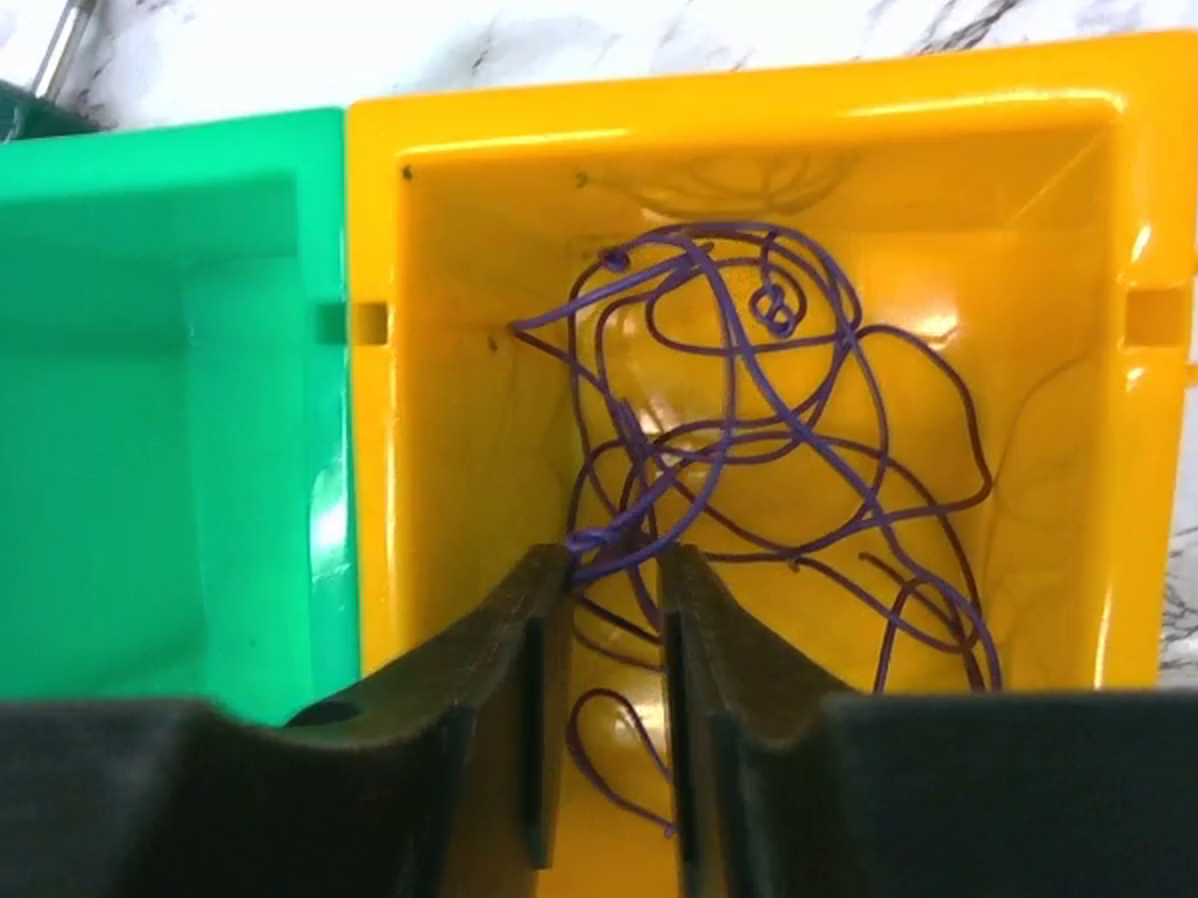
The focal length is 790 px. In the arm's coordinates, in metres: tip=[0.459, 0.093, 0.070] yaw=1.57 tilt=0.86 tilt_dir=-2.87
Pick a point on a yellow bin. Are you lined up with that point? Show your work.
Yellow bin: at (1073, 217)
Where the gripper would land, going straight down: (667, 535)
Gap right in the picture: about 0.075 m
Gap up in the picture: about 0.056 m
Picture right, in the arm's axes = (cos(yaw), sin(yaw)) = (cos(1.57), sin(1.57)) = (0.001, 1.000)
Picture up, in the arm's axes = (-sin(yaw), cos(yaw)) = (-1.000, 0.001)
Move = gap right * picture right + gap up * picture up = 0.075 * (0.001, 1.000) + 0.056 * (-1.000, 0.001) = (-0.056, 0.075) m
Goal = tip + move = (0.459, 0.093) + (-0.056, 0.075) = (0.403, 0.168) m
Distance to move = sqrt((-0.056)^2 + 0.075^2) = 0.094 m
Lined up (within 0.02 m)? 0.094 >= 0.02, so no
